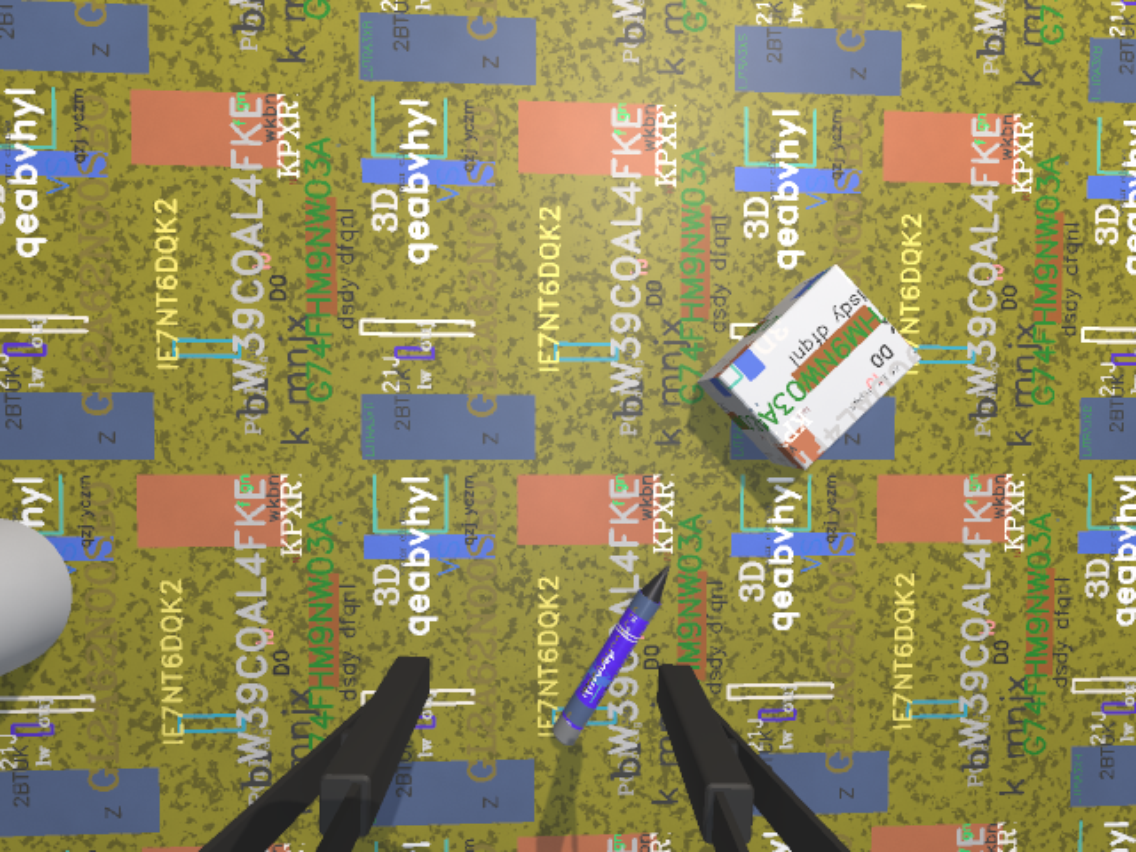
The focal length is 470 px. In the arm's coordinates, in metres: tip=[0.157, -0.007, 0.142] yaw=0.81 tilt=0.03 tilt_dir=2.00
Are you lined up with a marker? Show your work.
Marker: pixel (609, 661)
Spot straight below the gripper: (547, 563)
Gap right in the image ≈ 0.031 m
Gap up in the image ≈ -0.041 m
Image right, in the arm's axes = (cos(yaw), sin(yaw)) = (cos(0.81), sin(0.81)) = (0.689, 0.724)
Image up, in the arm's axes = (-sin(yaw), cos(yaw)) = (-0.724, 0.689)
Move = gap right × image right + gap up × image up = 0.031 × (0.689, 0.724) + (-0.041) × (-0.724, 0.689) = (0.051, -0.006) m
New position = tip + move = (0.157, -0.007) + (0.051, -0.006) = (0.208, -0.013) m
Distance to move = √(0.051² + (-0.006)²) = 0.051 m
Lined up (within 0.02 m)? 0.051 ≥ 0.02, so no
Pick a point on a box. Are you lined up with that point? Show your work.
Box: pixel (810, 370)
Spot straight below the gripper: (547, 563)
Gap right in the image ≈ 0.107 m
Gap up in the image ≈ 0.095 m
Image right, in the arm's axes = (cos(yaw), sin(yaw)) = (cos(0.81), sin(0.81)) = (0.689, 0.724)
Image up, in the arm's axes = (-sin(yaw), cos(yaw)) = (-0.724, 0.689)
Move = gap right × image right + gap up × image up = 0.107 × (0.689, 0.724) + 0.095 × (-0.724, 0.689) = (0.005, 0.143) m
New position = tip + move = (0.157, -0.007) + (0.005, 0.143) = (0.162, 0.136) m
Distance to move = √(0.005² + 0.143²) = 0.143 m
Lined up (within 0.02 m)? 0.143 ≥ 0.02, so no
